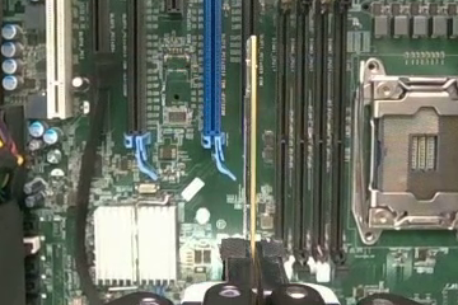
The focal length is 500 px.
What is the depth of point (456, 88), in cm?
27.1
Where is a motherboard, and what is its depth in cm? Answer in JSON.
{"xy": [307, 51], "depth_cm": 27.1}
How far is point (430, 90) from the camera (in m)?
0.271
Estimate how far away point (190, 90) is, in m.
0.275
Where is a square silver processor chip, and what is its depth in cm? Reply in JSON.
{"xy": [423, 130], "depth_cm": 27.2}
